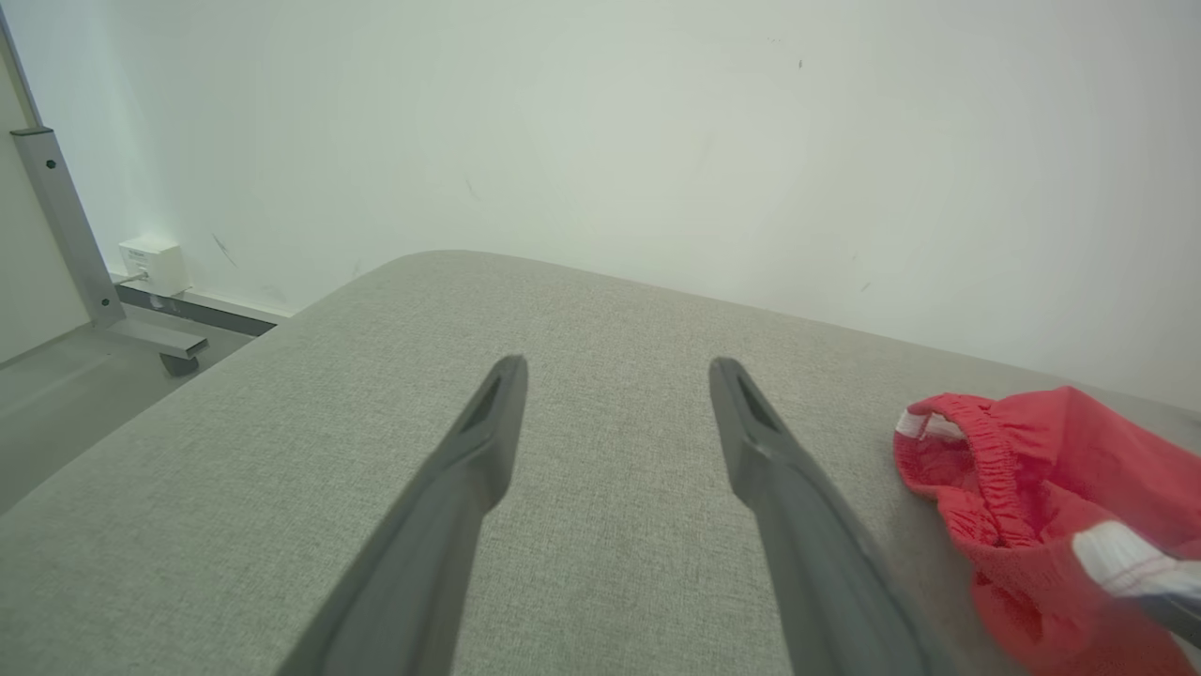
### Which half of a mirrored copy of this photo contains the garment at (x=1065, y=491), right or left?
left

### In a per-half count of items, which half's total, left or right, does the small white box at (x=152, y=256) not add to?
right

